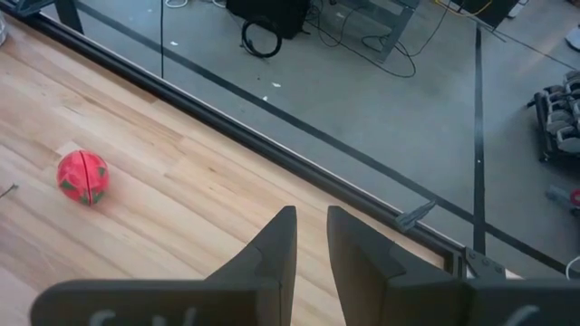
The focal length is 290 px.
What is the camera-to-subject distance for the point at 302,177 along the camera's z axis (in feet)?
1.460

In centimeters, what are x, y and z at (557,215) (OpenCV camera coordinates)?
(183.3, 34.3, 196.5)

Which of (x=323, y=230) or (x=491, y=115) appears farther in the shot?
(x=491, y=115)

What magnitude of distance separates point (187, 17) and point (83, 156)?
2.184m

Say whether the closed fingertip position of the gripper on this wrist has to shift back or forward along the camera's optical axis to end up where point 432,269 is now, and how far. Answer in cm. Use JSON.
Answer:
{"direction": "back", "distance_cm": 4.8}

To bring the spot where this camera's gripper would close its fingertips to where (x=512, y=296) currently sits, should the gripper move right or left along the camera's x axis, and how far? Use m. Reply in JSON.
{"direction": "right", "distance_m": 0.017}

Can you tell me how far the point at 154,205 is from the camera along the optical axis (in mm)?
356

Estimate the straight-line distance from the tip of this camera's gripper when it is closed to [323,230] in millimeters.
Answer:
302

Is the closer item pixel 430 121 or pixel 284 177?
pixel 284 177

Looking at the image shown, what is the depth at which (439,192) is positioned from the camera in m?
1.780

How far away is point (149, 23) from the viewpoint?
1.992 m

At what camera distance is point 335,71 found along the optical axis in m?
2.253

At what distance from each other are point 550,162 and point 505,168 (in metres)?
0.581

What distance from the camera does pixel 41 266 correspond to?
0.286 meters

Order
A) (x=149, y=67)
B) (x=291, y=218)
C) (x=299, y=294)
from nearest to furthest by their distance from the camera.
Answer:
(x=291, y=218), (x=299, y=294), (x=149, y=67)

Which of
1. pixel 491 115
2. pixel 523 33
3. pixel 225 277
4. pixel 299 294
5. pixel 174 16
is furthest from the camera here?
pixel 523 33

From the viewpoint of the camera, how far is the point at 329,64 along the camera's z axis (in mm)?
2290

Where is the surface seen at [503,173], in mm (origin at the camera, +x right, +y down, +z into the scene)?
(1552, 64, 2084)

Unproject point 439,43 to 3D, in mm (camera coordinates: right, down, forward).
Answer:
(1674, -1321, 3184)

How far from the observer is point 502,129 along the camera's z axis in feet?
8.039

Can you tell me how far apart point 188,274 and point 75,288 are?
12.43 inches

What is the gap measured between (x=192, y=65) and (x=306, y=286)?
179.8cm

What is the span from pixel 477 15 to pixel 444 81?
75.54 inches

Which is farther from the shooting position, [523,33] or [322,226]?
[523,33]

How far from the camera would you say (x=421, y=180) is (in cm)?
179.8

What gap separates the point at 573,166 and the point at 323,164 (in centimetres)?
221.4

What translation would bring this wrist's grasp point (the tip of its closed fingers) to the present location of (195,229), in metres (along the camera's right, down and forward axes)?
(-0.121, 0.060, 0.243)
